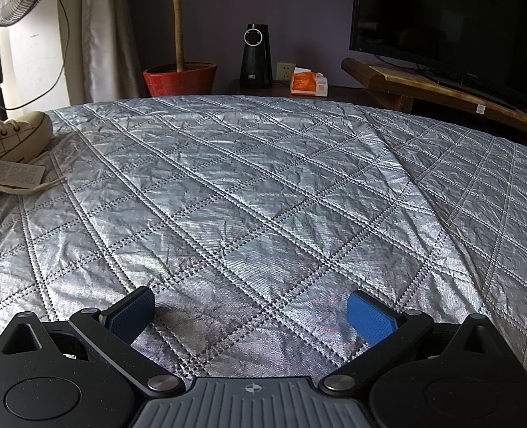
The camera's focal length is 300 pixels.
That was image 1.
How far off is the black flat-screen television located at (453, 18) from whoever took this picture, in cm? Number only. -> 78.3
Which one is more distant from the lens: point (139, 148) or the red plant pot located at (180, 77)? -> red plant pot located at (180, 77)
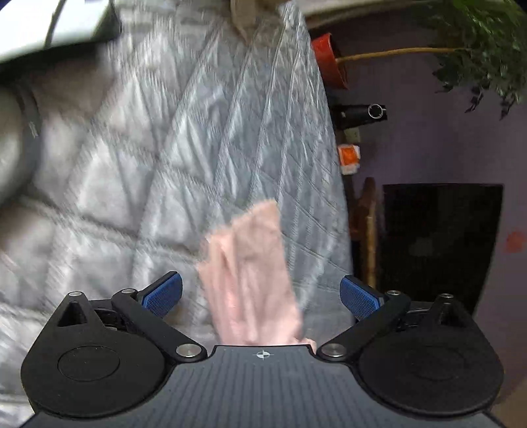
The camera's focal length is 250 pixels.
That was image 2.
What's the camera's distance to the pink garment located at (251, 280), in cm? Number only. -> 24.0
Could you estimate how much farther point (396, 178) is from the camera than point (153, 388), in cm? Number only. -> 118.6
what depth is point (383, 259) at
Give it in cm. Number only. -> 122.4
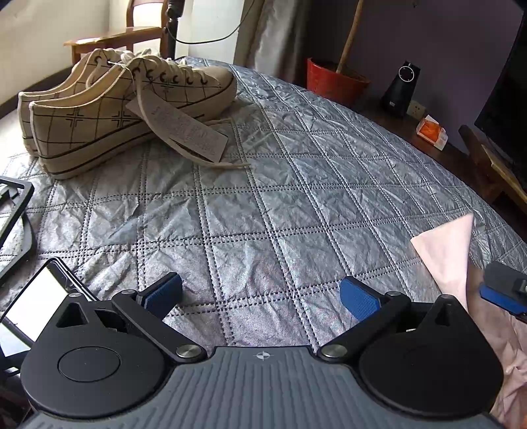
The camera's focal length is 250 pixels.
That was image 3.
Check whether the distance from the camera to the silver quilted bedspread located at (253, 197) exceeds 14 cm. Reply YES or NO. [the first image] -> YES
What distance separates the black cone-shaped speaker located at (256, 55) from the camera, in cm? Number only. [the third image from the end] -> 99.6
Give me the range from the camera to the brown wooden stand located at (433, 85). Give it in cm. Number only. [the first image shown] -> 84.4
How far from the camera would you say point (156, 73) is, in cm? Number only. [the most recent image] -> 20.3
